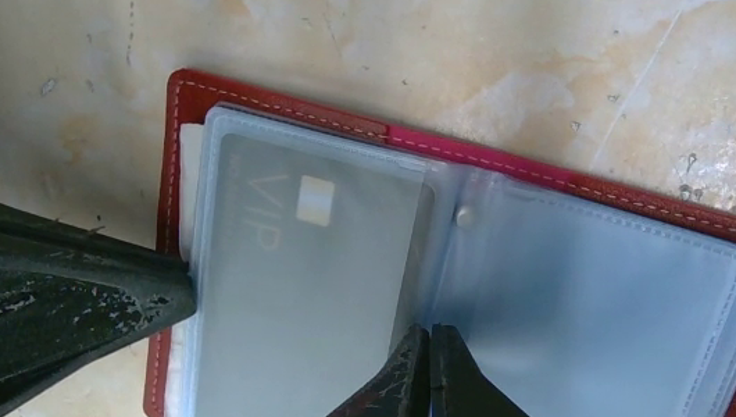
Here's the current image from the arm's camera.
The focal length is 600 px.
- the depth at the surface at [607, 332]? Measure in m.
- Approx. 0.134 m
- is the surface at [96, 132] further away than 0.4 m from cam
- Nope
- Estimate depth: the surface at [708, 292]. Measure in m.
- Approx. 0.125 m
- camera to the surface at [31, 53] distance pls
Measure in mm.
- Approx. 175 mm
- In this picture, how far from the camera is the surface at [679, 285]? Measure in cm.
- Approx. 12.7 cm
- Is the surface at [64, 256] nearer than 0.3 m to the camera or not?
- Yep
